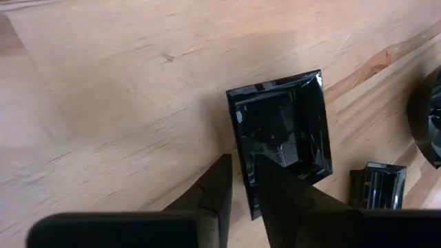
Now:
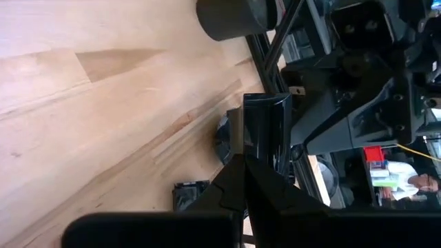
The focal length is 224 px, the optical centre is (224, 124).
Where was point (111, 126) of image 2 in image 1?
[294, 43]
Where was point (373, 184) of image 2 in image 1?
out of view
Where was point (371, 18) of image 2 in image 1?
out of view
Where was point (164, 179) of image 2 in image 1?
[345, 150]
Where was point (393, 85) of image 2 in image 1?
out of view
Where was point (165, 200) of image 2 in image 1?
[340, 183]
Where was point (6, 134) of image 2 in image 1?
[158, 17]
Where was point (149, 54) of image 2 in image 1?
out of view
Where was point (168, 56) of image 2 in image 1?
out of view
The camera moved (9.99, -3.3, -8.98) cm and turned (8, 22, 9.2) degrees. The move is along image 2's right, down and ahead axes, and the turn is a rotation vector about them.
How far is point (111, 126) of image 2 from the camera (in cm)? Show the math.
Same point in image 1: (294, 43)
Lens distortion: small
Without the rotation = (294, 43) rotated by (-8, -22, -9.2) degrees = (195, 76)
Parallax in x = 195 − 111 = 84 px
Pixels from centre = 195 − 224 = -29 px
Depth = (focal length × move right − pixels from centre × move ahead) / parallax = (224 × 9.99 − (-29) × (-8.98)) / 84 = (2237.76 − 260.42) / 84 = 1977.34 / 84 = 23.5 cm
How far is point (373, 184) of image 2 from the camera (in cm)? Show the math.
Same point in image 1: out of view, so can't triangulate
Estimated depth ≈ 208.9 cm
